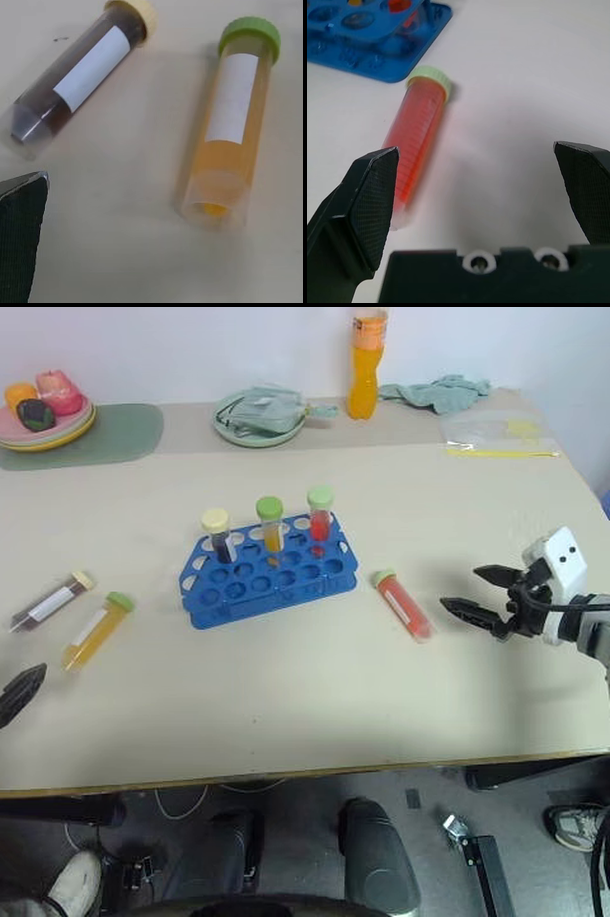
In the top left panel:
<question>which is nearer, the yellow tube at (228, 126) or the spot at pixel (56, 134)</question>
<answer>yellow tube at (228, 126)</answer>
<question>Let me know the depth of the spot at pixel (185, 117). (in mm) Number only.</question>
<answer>210</answer>
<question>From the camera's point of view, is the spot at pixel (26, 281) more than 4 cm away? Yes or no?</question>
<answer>yes</answer>
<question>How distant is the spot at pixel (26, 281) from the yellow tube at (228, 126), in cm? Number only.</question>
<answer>11.5</answer>
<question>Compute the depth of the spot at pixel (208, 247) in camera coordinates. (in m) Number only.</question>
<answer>0.163</answer>
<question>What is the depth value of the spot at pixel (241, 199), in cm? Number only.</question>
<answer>16.1</answer>
